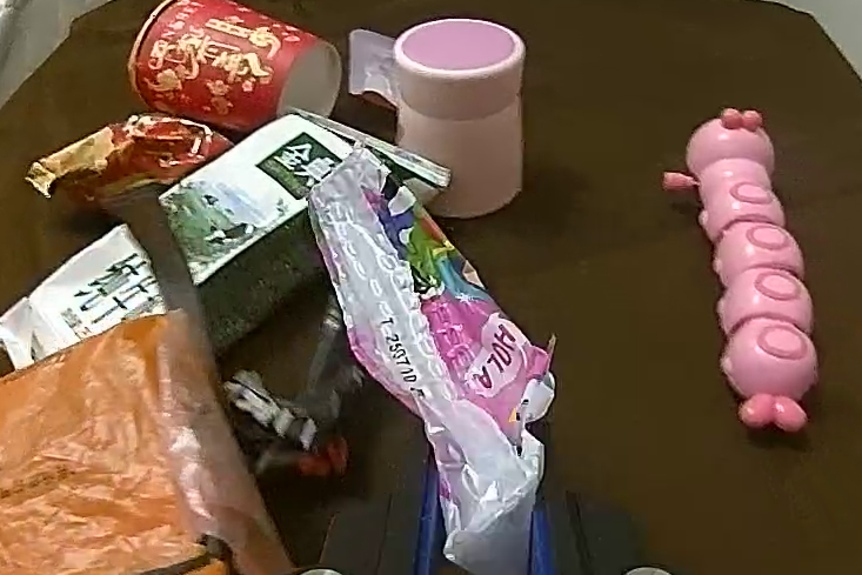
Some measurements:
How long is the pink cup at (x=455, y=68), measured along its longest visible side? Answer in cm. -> roughly 7.9cm
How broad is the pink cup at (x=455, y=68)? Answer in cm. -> roughly 4.6cm
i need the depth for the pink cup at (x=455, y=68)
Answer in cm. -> roughly 25.6cm
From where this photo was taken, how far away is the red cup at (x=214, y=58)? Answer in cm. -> roughly 30.1cm
